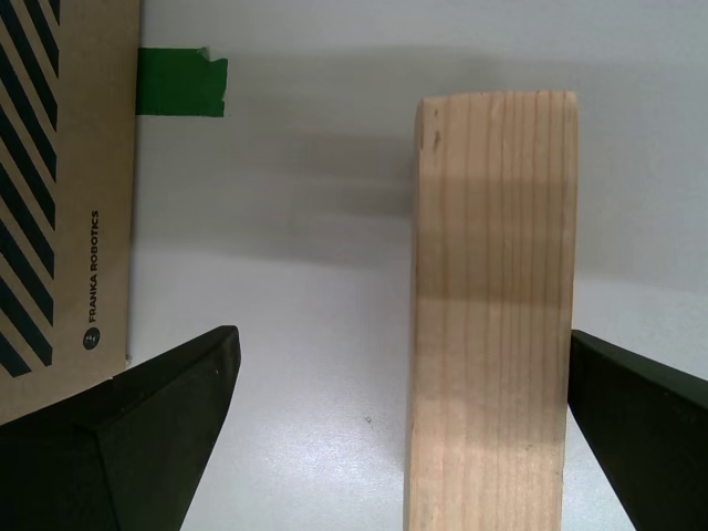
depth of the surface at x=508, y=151 3.8 in
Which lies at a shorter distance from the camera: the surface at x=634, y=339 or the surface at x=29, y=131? the surface at x=29, y=131
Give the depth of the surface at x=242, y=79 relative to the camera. 7.5 in
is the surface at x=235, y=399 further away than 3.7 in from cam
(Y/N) Y
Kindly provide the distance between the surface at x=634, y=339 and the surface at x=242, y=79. 7.6 in
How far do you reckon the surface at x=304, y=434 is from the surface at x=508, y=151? 6.0 in
